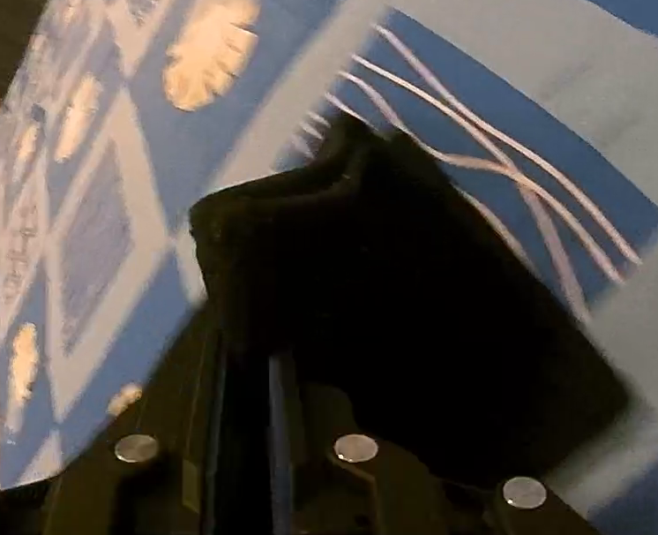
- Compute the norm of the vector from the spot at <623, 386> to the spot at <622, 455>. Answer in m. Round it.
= 0.02
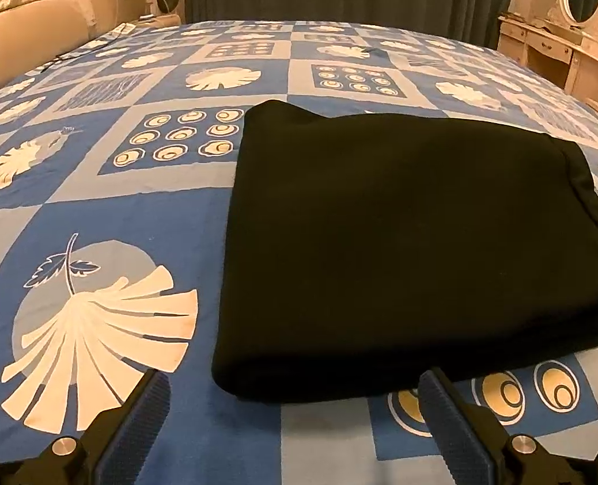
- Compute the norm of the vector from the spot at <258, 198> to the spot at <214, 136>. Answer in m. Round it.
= 0.20
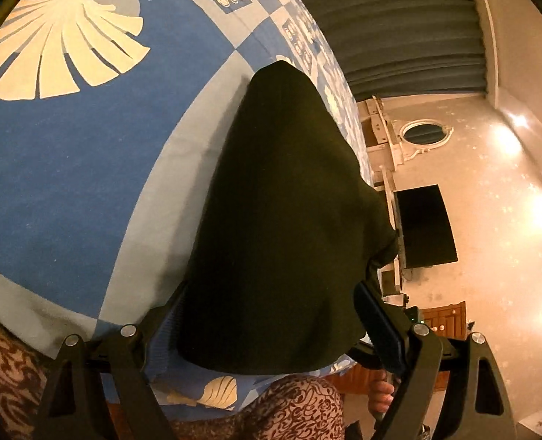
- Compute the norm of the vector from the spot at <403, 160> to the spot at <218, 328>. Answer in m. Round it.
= 3.02
